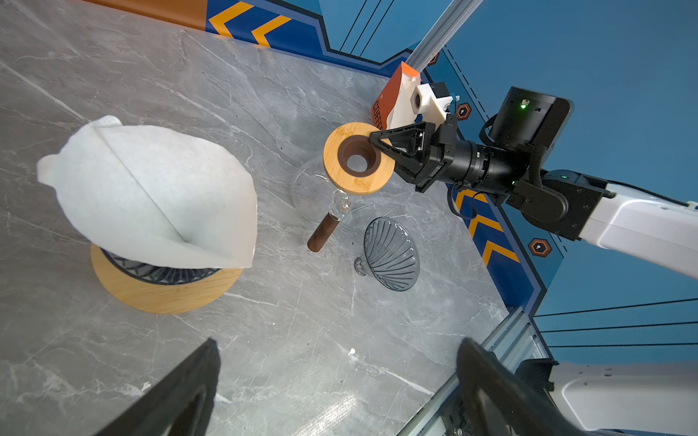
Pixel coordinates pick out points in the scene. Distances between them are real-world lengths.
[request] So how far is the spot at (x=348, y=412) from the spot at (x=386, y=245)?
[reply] around 23.1cm
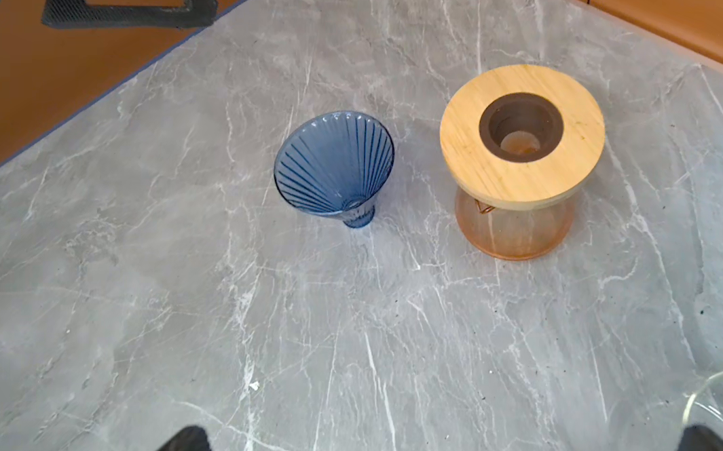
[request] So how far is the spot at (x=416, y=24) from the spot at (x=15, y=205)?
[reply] around 46.2cm
